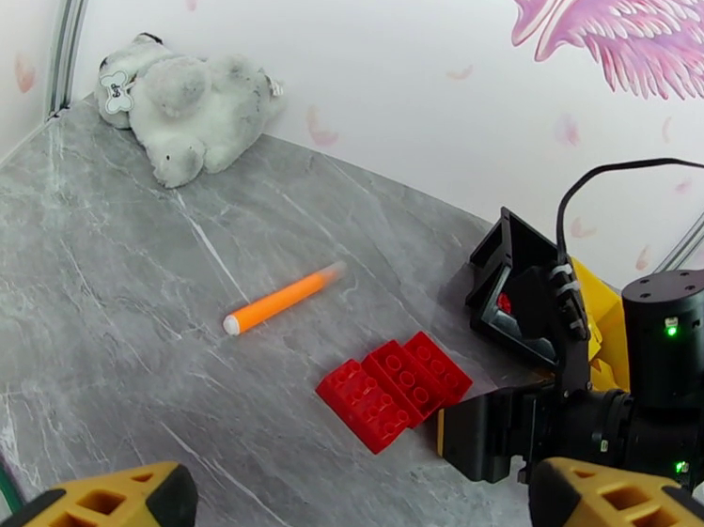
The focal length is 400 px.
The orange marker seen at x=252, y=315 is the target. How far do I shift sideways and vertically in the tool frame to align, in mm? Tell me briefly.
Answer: It's 83 millimeters to the left and 58 millimeters down.
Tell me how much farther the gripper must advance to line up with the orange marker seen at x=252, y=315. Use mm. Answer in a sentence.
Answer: To be level with the orange marker seen at x=252, y=315, the gripper must still advance 183 millimeters.
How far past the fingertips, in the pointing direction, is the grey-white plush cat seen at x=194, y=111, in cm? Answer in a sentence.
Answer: Ignoring sideways offset, the grey-white plush cat seen at x=194, y=111 is ahead of the fingertips along the tool axis by 29.3 centimeters.
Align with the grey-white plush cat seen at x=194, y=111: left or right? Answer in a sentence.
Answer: The lateral correction needed for the grey-white plush cat seen at x=194, y=111 is to the left.
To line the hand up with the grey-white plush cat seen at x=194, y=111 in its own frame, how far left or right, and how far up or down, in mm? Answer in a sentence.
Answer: It's 157 millimeters to the left and 91 millimeters up in the gripper's frame.
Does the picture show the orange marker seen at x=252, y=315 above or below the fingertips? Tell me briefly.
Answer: The orange marker seen at x=252, y=315 appears above the fingertips in the picture.
